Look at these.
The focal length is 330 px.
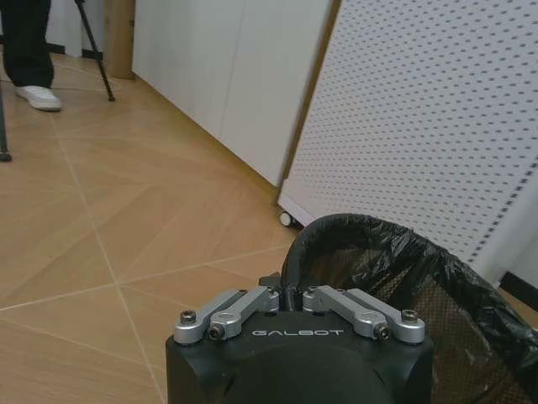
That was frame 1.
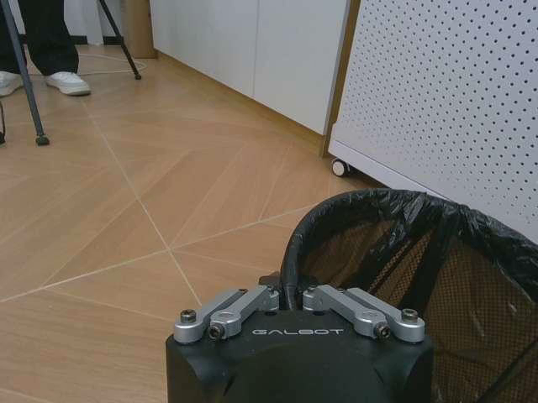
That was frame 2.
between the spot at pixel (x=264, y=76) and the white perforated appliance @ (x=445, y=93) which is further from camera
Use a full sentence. Comparing the white perforated appliance @ (x=445, y=93) and the spot at pixel (x=264, y=76), the more distant object is the spot at pixel (x=264, y=76).
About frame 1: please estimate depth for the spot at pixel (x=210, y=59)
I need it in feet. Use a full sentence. The distance between the lens and the spot at pixel (x=210, y=59) is 4.3 ft.
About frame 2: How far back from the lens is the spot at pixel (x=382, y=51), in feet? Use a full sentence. The spot at pixel (x=382, y=51) sits 2.3 ft from the camera.
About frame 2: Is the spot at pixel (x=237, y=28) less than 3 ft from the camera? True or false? false
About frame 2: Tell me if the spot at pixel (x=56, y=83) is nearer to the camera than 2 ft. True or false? false
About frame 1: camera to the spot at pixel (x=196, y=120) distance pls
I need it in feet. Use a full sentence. From the lens, the spot at pixel (x=196, y=120) is about 4.8 ft away.
